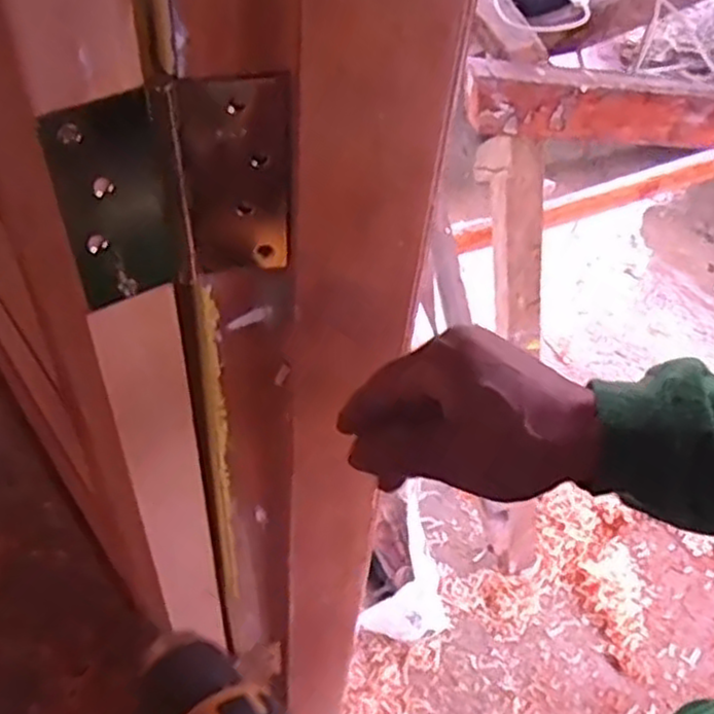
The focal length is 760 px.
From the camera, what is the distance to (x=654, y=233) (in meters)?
2.087

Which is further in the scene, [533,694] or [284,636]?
[533,694]

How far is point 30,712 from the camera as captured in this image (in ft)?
3.541

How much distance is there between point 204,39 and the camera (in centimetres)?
28.4

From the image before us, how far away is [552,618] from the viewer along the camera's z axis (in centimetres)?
131.5

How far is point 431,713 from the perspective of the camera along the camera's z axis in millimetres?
1198

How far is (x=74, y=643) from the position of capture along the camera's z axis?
3.759ft

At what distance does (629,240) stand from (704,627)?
104.1 cm

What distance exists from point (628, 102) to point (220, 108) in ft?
1.610

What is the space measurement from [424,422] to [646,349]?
5.033 feet

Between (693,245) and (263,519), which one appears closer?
(263,519)

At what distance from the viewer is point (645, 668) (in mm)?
1270

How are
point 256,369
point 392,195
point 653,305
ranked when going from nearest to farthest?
point 392,195 → point 256,369 → point 653,305

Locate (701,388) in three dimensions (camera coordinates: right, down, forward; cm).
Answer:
(14.8, 1.3, 32.7)

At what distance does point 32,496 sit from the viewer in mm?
1313

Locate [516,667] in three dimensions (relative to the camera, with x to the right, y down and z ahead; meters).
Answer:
(0.263, 0.510, 1.253)

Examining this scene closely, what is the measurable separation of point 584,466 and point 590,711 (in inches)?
41.52

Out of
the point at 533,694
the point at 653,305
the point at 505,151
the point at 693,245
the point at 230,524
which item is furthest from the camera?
the point at 693,245

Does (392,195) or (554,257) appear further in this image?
(554,257)

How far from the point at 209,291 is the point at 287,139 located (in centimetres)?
9.3

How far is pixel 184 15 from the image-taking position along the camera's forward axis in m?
0.275

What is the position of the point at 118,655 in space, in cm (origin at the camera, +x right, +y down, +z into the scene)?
(-36.2, 45.5, 115.8)

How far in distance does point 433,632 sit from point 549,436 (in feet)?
3.397
